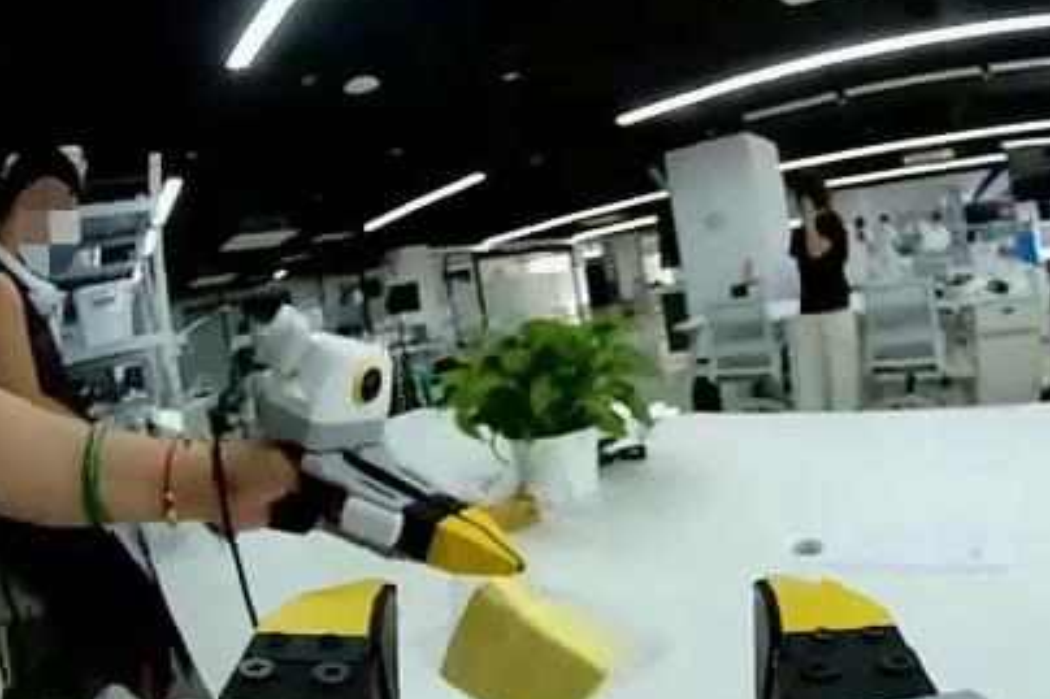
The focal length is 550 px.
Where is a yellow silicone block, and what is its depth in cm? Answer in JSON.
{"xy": [547, 682], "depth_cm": 24.7}
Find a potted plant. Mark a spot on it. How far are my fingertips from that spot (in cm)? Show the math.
Where the fingertips would meet: pixel (620, 571), depth ~ 12.8 cm
Potted plant: pixel (547, 388), depth ~ 81.9 cm
Forward = object depth - fingertip depth = 81.9 - 12.8 = 69.1 cm
Right of the fingertips ~ -5.2 cm
Down from the fingertips ~ 0.5 cm
Straight-line distance = sqrt(forward**2 + right**2 + down**2) = sqrt(69.1**2 + (-5.2)**2 + 0.5**2) = 69.3 cm
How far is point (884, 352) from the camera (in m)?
2.990
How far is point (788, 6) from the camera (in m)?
2.843
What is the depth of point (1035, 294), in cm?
225.6
